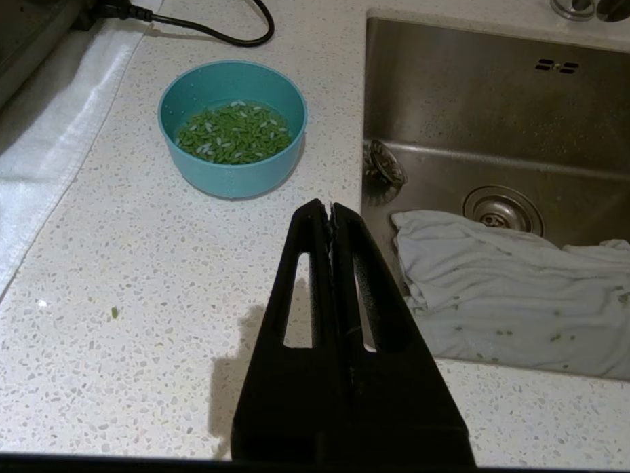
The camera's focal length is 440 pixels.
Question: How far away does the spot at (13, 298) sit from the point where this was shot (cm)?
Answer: About 27.9 cm from the camera.

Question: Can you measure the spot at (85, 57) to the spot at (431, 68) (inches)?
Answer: My estimate is 14.6 in.

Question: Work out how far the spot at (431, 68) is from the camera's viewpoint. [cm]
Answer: Somewhere near 51.3 cm.

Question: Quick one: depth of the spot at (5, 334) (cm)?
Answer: It's 26.6 cm away.

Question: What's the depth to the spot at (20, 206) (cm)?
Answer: Close to 30.9 cm.

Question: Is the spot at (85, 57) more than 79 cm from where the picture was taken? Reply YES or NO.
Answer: NO

